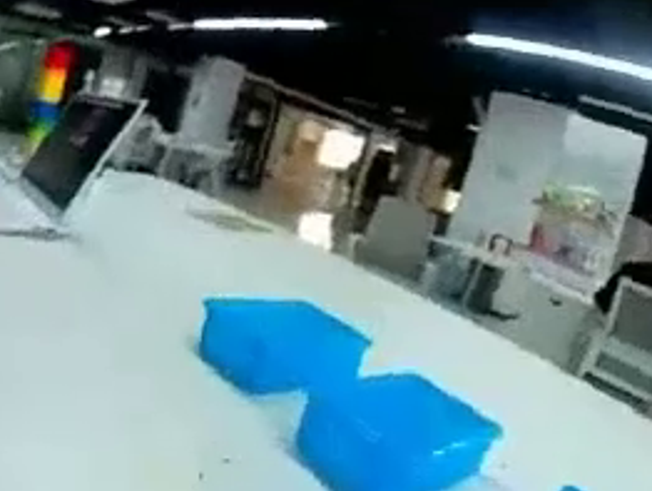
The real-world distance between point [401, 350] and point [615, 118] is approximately 4773 mm.
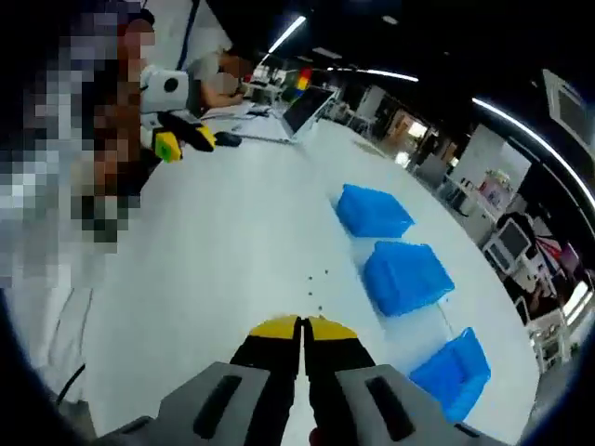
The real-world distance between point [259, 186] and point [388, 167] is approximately 806 mm.
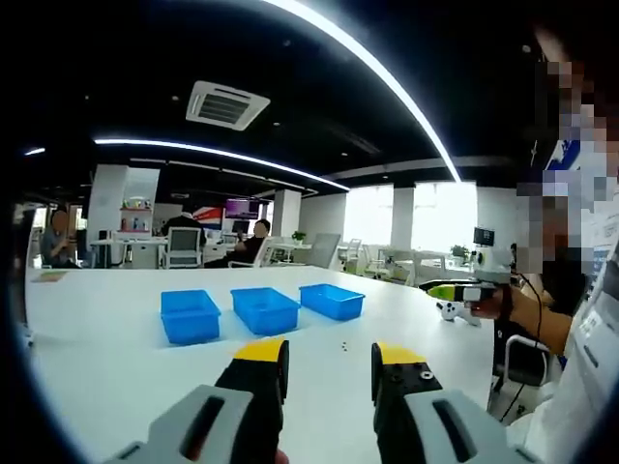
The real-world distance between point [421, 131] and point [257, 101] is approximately 2355 mm.
